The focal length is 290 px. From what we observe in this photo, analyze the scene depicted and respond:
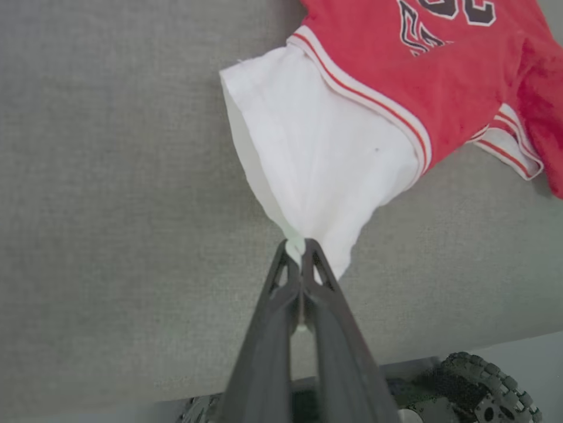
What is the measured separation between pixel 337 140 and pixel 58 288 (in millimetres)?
192

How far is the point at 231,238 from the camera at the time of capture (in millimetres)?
198

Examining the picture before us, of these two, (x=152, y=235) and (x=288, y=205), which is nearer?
(x=288, y=205)

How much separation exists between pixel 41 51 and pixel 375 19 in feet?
0.715

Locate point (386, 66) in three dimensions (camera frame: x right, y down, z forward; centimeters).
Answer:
(6.9, -9.6, 18.1)

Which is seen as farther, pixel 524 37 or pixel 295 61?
pixel 524 37

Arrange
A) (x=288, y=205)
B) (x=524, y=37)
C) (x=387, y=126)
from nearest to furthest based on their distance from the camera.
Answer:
1. (x=288, y=205)
2. (x=387, y=126)
3. (x=524, y=37)

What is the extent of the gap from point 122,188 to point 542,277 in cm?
35.3

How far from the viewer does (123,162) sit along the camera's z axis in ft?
0.615

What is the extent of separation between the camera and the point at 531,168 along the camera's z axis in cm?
23.7

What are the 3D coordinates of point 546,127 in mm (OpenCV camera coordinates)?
(236, -75, 229)

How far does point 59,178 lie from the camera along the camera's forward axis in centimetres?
18.1

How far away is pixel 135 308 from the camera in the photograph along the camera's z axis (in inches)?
7.54

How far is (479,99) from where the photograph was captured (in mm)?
195

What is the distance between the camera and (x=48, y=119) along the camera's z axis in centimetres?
17.8

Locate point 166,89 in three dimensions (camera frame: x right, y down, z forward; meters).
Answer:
(-0.076, -0.081, 0.193)

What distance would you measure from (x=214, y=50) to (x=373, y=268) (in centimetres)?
19.6

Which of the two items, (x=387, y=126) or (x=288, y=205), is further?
(x=387, y=126)

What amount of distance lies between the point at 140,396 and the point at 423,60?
0.294 metres

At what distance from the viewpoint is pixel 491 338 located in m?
0.234

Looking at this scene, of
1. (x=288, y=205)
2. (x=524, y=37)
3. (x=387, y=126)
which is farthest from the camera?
(x=524, y=37)

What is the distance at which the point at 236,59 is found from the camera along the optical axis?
203 millimetres

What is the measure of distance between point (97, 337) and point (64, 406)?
0.164ft
